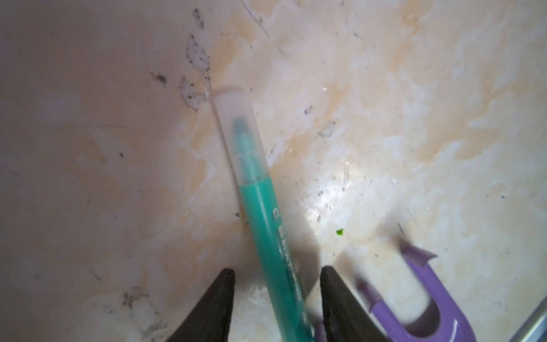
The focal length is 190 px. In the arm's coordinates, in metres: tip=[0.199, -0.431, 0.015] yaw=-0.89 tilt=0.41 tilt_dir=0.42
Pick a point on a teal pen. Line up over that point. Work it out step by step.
Teal pen: at (266, 225)
Where the gripper would land: (276, 278)
Error right in the image ≈ -0.005 m
Error up in the image ≈ 0.029 m
Image right, in the arm's axes = (cos(yaw), sin(yaw)) = (cos(-0.89), sin(-0.89)) = (0.629, -0.777)
Image up, in the arm's axes = (-sin(yaw), cos(yaw)) = (0.777, 0.629)
Move = error right × image right + error up × image up = -0.005 × (0.629, -0.777) + 0.029 × (0.777, 0.629) = (0.019, 0.022) m
New position = tip + move = (0.199, -0.431) + (0.019, 0.022) = (0.218, -0.409) m
Distance to move = √(0.019² + 0.022²) = 0.029 m
Lined up to begin with (within 0.02 m)? 0.029 ≥ 0.02, so no
